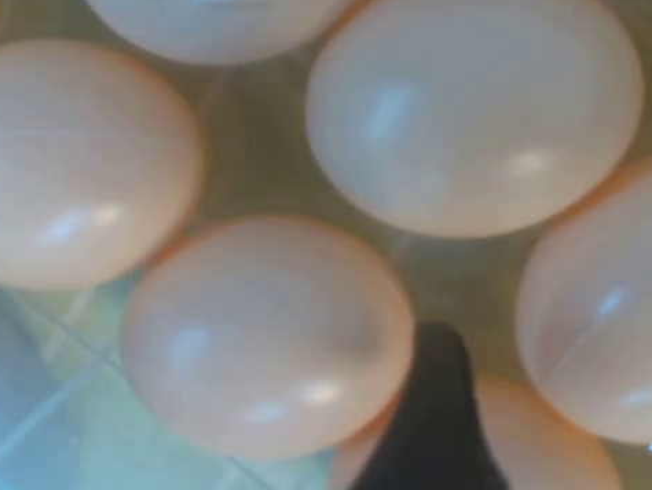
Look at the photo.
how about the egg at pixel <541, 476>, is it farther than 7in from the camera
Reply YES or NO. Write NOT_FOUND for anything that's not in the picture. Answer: NO
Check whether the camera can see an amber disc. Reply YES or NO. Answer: NO
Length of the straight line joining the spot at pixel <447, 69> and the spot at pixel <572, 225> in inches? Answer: 1.3in
